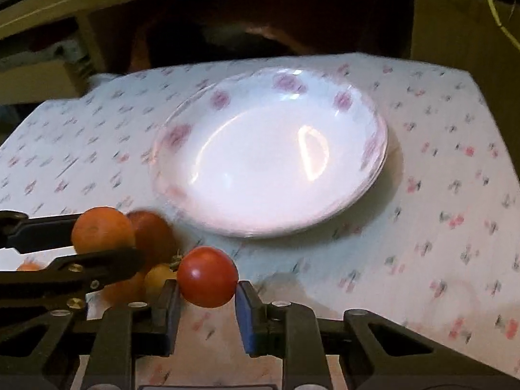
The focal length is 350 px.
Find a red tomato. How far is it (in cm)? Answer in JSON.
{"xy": [207, 276], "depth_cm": 13.4}
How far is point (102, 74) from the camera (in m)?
0.467
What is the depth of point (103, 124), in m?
0.385
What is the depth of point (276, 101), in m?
0.314
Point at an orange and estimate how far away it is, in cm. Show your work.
Location: (102, 232)
Edge pixels: (71, 233), (132, 224)
Size in pixels = √((132 - 71)² + (233 - 224)²) = 62 px
Actual size ≈ 3.5 cm
Depth = focal length · actual size / size in pixels = 350 · 3.5 / 62 = 19.8 cm
